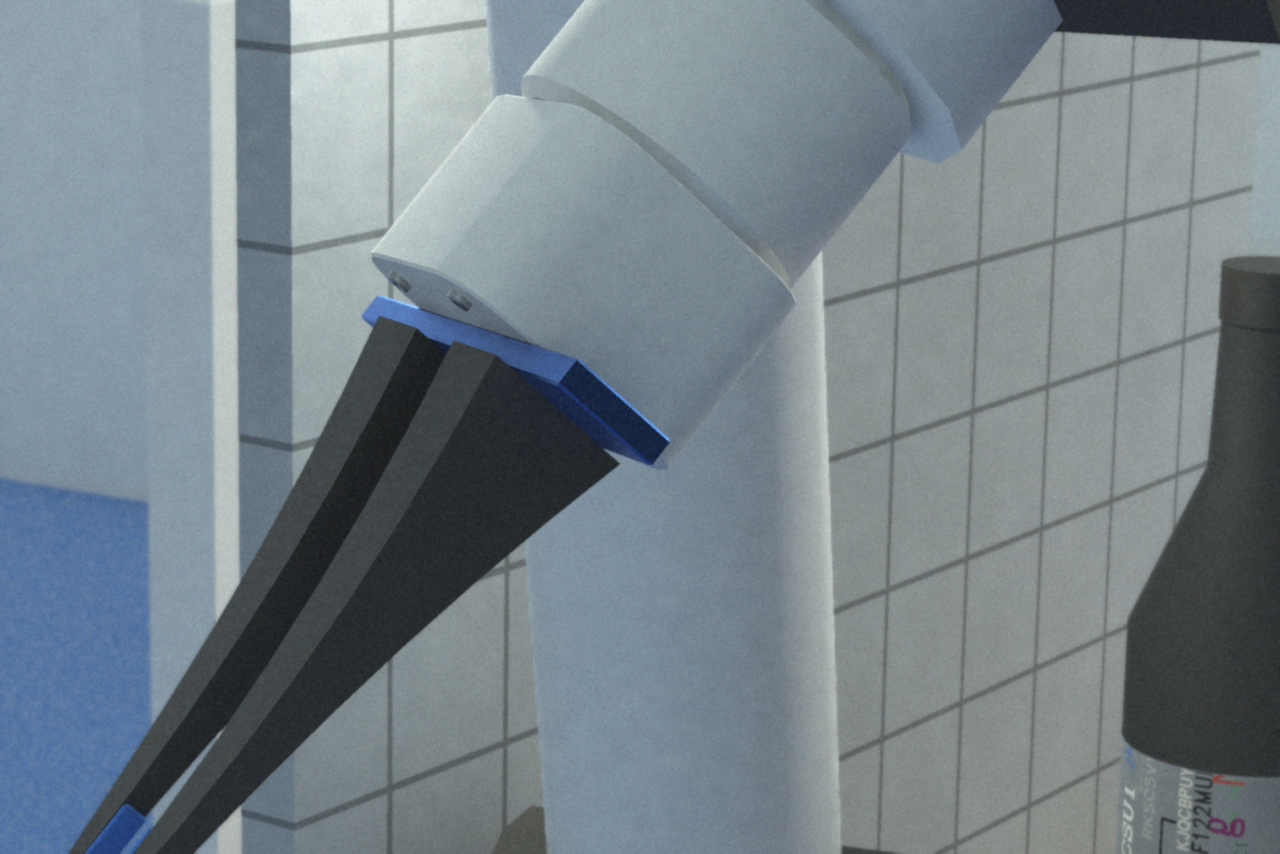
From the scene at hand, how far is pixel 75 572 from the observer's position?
5152mm

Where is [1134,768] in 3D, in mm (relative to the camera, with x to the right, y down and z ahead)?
(153, 106, 1114)

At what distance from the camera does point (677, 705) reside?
0.957 metres

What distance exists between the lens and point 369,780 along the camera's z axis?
3.412ft

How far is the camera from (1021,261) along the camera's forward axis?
1.311 meters

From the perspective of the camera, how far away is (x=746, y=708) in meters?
0.961

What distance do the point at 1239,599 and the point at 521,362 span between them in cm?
49.3

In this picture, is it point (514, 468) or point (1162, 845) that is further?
point (1162, 845)

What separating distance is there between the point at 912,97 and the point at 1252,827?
1.564ft

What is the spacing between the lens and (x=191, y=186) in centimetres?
227.1

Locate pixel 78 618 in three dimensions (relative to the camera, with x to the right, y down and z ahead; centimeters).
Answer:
(-77.0, 26.3, 492.4)

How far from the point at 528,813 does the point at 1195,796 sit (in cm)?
20.6

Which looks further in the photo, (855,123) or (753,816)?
(753,816)

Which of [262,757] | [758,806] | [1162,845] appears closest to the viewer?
[262,757]

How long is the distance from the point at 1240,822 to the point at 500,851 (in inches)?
9.05

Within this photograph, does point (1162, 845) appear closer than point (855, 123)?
No

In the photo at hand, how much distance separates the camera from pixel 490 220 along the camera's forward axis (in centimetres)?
64.7

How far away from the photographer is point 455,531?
64.3 centimetres

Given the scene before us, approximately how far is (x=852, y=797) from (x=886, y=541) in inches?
3.61

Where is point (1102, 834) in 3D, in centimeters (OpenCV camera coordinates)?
(18.5, 16.3, 143.5)

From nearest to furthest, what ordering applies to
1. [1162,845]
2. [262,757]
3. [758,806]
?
[262,757] → [758,806] → [1162,845]

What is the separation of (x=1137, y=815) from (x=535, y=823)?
196 mm

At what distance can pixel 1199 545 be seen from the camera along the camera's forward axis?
1096mm
